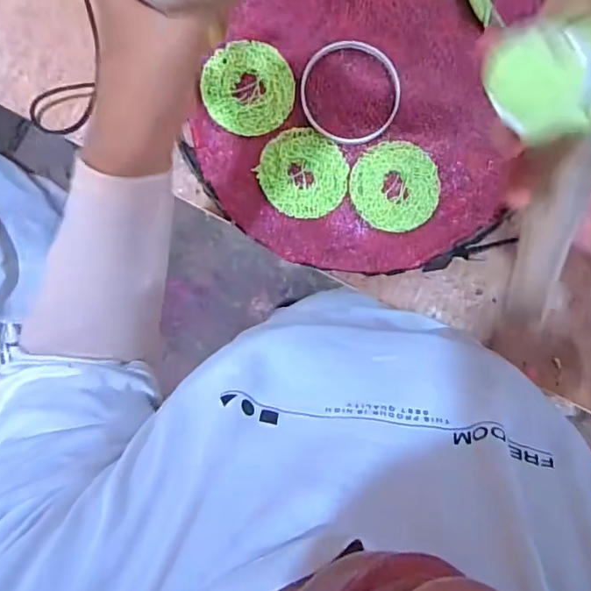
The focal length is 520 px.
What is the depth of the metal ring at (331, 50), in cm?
46.7
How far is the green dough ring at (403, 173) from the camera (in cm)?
47.7
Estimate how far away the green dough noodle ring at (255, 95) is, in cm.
46.6
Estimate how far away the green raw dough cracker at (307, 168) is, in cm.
47.1
